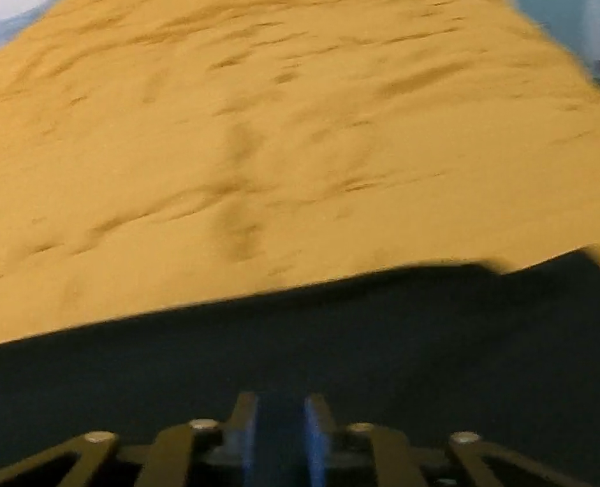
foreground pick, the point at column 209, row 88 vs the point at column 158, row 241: The point at column 158, row 241.
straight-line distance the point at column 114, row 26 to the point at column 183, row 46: 352 millimeters.
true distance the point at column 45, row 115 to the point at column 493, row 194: 818 millimeters.
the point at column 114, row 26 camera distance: 1053 millimeters.
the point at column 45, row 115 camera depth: 808 millimeters.
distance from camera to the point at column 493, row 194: 347 millimeters.
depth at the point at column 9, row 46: 1085 millimeters.
